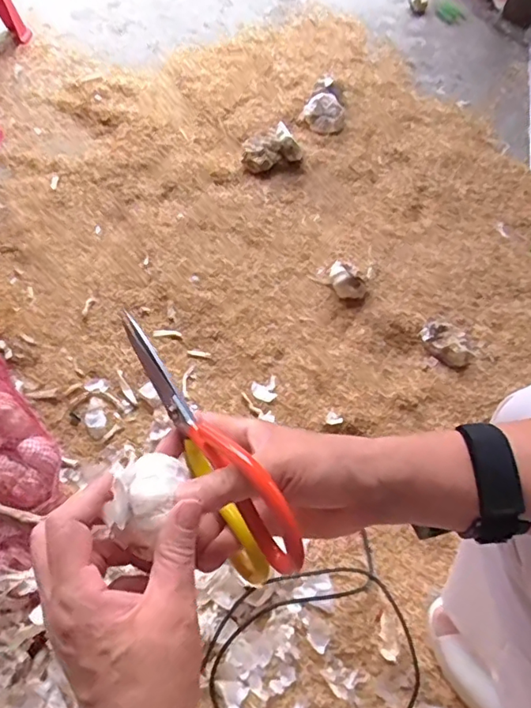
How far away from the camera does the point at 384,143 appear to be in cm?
107.1

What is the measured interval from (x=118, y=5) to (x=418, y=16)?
0.717m

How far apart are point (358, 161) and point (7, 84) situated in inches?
29.66

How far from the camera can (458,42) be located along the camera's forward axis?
123.5cm

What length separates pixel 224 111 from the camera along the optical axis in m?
1.080

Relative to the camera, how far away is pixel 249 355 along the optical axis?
84.0 centimetres

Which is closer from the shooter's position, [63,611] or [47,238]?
[63,611]

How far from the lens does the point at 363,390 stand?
2.647ft

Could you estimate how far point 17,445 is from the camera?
0.665m

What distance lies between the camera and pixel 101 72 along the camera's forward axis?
1134 millimetres

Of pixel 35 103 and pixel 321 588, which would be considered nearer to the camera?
pixel 321 588

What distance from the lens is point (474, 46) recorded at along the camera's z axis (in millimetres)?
1234

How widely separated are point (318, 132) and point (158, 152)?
0.316 meters

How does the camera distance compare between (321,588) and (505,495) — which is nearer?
(505,495)

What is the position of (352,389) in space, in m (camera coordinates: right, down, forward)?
(0.130, 0.054, 0.805)

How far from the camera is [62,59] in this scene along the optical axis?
1162 mm

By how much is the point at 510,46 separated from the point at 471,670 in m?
1.310

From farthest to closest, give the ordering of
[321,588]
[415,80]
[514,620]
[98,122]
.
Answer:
1. [415,80]
2. [98,122]
3. [321,588]
4. [514,620]

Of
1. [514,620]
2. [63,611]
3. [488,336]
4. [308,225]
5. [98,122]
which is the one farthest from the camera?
[98,122]

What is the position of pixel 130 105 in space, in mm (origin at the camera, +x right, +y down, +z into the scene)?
(-272, -501, 1081)

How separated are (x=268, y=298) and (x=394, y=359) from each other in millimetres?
231

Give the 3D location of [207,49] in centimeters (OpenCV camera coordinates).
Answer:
(-13.0, -68.1, 119.8)

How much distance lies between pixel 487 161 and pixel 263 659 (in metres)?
0.986
